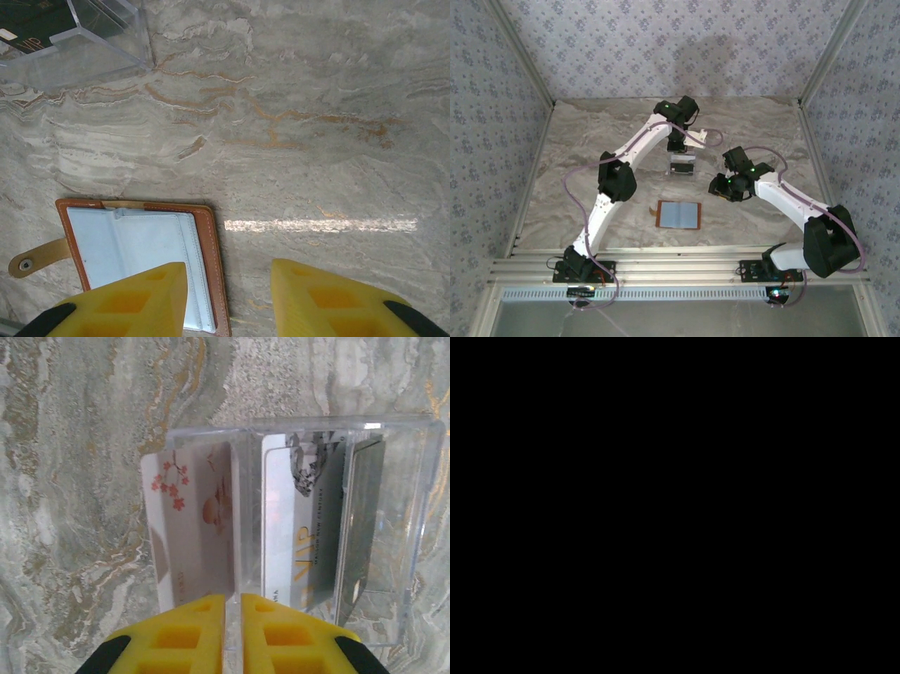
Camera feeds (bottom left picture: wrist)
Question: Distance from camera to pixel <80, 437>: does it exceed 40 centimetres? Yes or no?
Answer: no

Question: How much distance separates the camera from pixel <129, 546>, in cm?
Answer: roughly 19.8 centimetres

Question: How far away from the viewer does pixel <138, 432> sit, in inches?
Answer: roughly 6.7 inches

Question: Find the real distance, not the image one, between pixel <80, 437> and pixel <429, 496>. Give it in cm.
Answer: roughly 21.1 centimetres

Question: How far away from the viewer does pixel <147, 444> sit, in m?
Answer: roughly 0.171 metres

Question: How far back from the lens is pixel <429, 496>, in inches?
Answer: roughly 5.8 inches

